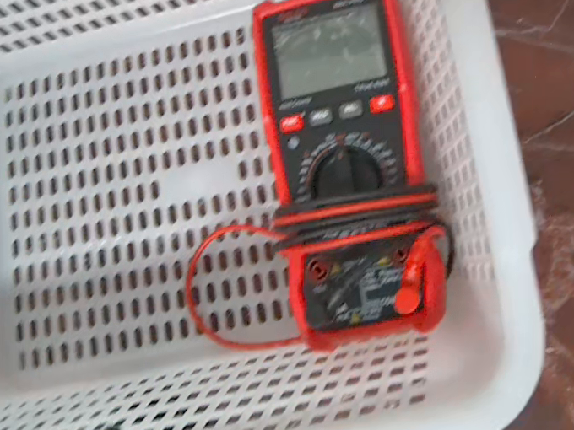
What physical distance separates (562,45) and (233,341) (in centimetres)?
25.1

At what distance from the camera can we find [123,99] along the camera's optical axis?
1.254 feet

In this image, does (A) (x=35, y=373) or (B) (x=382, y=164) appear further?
(A) (x=35, y=373)

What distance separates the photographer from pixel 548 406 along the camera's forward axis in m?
0.301

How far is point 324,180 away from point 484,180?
89mm

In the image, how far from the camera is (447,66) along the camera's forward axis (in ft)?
0.771

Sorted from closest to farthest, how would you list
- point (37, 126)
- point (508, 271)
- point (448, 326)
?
point (508, 271), point (448, 326), point (37, 126)

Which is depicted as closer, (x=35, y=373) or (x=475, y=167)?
(x=475, y=167)

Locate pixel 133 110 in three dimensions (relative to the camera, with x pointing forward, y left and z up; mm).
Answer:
(385, 94, 65)

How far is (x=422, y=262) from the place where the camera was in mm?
250

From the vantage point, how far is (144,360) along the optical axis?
36.6 cm

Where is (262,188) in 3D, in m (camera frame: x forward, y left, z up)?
(0.354, 0.012, 0.017)

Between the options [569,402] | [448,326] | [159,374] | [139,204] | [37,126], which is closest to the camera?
[448,326]

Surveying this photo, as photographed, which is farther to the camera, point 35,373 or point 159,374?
point 35,373

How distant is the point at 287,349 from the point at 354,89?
139 millimetres

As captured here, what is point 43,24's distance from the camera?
0.373 meters

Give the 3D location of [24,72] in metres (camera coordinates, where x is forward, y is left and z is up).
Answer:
(0.407, 0.168, 0.091)

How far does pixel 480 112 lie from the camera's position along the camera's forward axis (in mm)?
217

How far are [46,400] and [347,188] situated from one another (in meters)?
0.216

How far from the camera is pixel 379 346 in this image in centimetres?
28.4

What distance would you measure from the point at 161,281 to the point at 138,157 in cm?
7.3

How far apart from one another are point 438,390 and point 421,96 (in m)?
0.139

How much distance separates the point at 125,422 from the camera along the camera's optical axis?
11.86 inches
